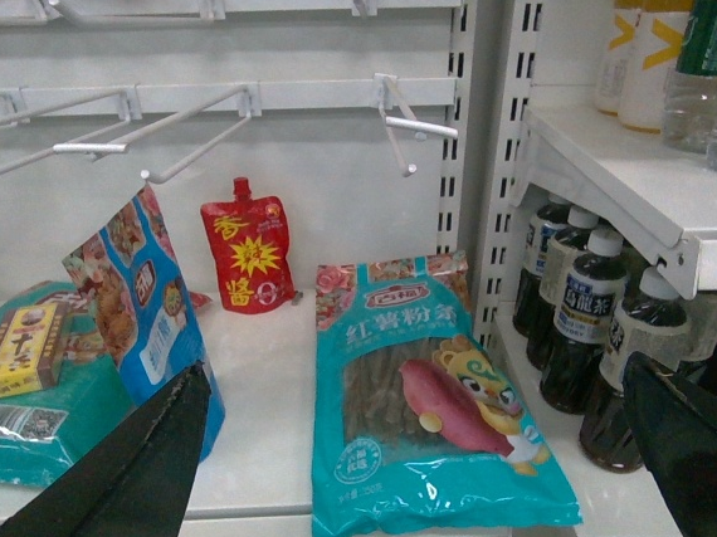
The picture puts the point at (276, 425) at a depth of 48.2 centimeters.
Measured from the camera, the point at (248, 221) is 60.2 centimeters away.
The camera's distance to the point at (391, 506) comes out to 37.4 centimeters.
